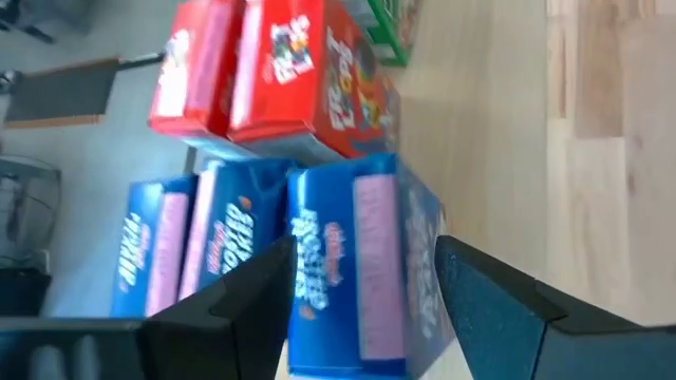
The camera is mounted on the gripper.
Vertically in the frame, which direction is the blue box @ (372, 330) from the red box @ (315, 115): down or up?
Down.

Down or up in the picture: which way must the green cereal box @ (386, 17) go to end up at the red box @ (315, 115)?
Down.

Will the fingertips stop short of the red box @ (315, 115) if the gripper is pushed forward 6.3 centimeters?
No.

